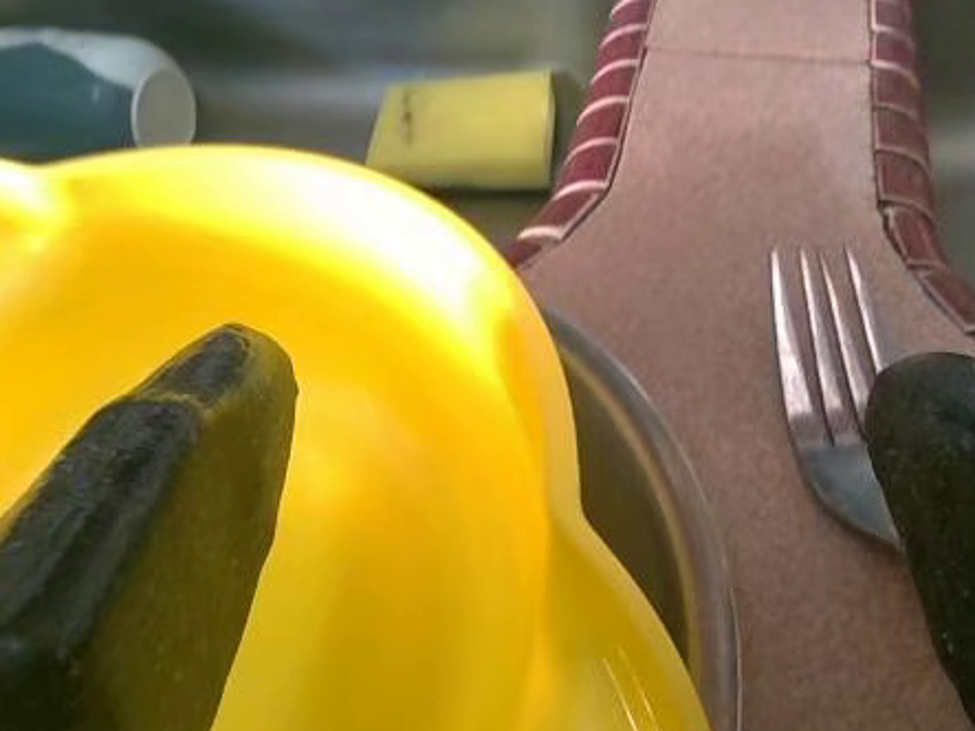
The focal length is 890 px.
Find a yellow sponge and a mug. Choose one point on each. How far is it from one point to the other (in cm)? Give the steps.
Yellow sponge: pixel (478, 133), depth ≈ 45.9 cm
Mug: pixel (49, 93), depth ≈ 45.5 cm
Offset in the image plane ≈ 22.2 cm
Depth offset = 45.9 − 45.5 = 0.4 cm
Total distance = √(offset in the image plane² + depth offset²) = √(22.2² + 0.4²) = 22.2 cm
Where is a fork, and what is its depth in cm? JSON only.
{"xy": [826, 419], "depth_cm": 16.3}
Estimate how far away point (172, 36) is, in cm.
51.6
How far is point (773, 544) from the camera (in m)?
0.147
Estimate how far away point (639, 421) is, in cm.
16.1
